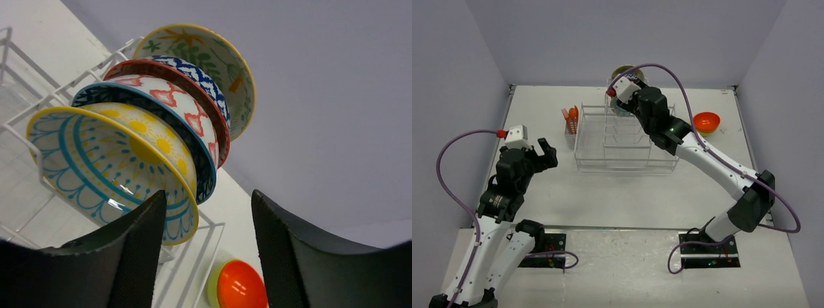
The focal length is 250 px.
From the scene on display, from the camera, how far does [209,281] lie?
49.0 cm

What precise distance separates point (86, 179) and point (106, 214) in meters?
0.031

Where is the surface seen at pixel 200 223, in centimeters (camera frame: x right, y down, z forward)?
(-2.5, 14.4, 55.4)

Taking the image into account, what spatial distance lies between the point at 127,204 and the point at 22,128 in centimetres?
29.2

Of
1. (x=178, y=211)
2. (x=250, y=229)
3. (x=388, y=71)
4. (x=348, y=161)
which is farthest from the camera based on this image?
(x=250, y=229)

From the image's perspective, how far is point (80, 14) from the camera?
0.525 meters

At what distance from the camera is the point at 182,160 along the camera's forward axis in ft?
0.448

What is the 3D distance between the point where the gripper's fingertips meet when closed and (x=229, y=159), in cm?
52.6

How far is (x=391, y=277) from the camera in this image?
39 mm

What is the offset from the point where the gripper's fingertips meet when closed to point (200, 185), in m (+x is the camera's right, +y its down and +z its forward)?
(-0.006, 0.002, 0.029)

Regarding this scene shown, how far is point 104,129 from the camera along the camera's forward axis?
0.609 ft

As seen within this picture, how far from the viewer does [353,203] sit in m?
0.632

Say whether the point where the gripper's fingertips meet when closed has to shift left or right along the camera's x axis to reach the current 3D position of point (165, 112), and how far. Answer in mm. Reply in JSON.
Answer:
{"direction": "left", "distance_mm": 25}

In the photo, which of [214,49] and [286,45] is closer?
[214,49]

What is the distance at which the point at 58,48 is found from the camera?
462mm

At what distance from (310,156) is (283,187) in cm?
13.9

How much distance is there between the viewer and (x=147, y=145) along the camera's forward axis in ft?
0.397

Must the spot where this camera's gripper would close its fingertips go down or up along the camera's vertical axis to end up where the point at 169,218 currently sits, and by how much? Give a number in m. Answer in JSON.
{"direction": "down", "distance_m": 0.028}

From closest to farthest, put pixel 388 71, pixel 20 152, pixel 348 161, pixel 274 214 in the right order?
pixel 274 214 → pixel 20 152 → pixel 388 71 → pixel 348 161

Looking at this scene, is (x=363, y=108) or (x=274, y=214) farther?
(x=363, y=108)

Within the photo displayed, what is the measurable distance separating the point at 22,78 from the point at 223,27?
0.337 m

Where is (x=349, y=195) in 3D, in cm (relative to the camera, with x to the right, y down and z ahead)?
(33.9, 9.2, 61.8)

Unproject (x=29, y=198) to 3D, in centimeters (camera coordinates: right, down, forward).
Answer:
(-26.2, 5.9, 36.0)

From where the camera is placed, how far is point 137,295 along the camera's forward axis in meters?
0.092

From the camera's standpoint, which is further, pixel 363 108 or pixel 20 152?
pixel 363 108

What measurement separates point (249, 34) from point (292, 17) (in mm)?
74

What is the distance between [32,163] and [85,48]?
10.21 inches
